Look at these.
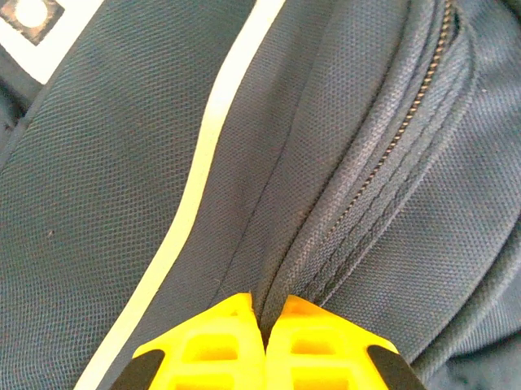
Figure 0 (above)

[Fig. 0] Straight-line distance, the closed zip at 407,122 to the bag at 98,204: 123mm.
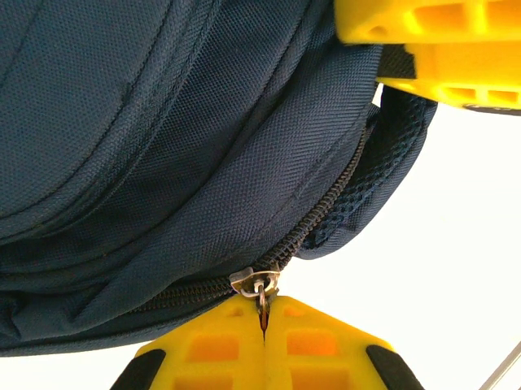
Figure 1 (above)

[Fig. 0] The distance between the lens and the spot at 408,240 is 89mm.
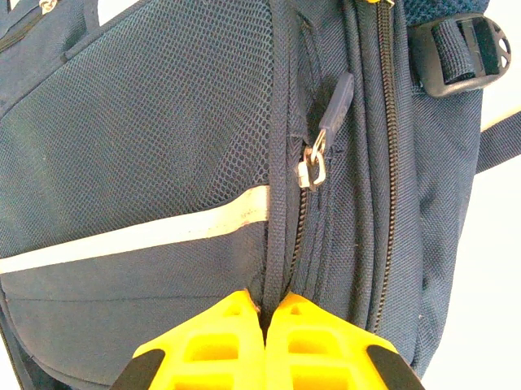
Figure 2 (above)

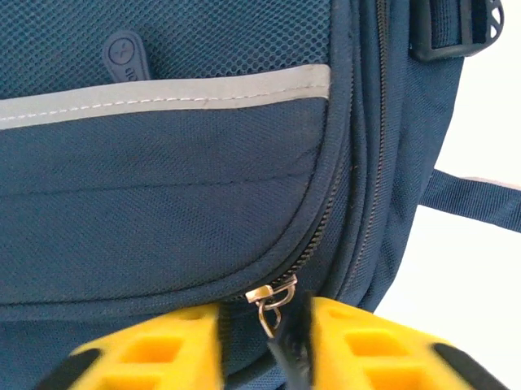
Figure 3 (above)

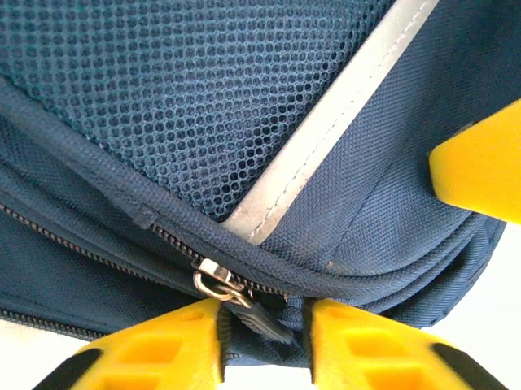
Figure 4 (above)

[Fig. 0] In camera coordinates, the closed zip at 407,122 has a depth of 73mm.
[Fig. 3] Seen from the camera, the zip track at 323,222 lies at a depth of 80mm.
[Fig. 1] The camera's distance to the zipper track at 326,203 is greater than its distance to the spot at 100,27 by 37mm.
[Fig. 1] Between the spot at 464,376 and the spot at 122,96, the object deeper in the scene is the spot at 464,376.
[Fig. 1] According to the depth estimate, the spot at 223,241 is 86mm from the camera.
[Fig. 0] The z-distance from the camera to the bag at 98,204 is 137mm.
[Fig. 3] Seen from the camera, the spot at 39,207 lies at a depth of 87mm.
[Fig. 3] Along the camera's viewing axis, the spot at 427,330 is 189mm out.
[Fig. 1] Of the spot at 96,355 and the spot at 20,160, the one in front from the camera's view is the spot at 20,160.
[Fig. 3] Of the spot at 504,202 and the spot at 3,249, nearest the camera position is the spot at 3,249.
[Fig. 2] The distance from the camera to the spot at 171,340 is 67mm.
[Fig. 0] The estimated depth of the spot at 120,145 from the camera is 140mm.
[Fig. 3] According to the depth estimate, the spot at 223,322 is 86mm from the camera.
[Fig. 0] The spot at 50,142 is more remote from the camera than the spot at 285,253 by 68mm.
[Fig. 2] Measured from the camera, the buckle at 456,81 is 128mm away.
